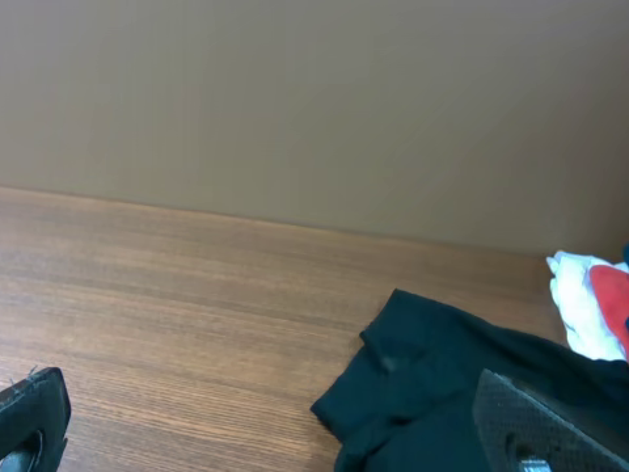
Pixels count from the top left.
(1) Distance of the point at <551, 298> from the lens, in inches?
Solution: Roughly 20.6 in.
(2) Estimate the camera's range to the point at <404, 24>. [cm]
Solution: It's roughly 50.1 cm from the lens.
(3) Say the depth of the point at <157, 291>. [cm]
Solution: It's about 44.1 cm away.
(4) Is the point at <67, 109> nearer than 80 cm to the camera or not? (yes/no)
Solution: yes
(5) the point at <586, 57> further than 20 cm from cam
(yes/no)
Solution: yes
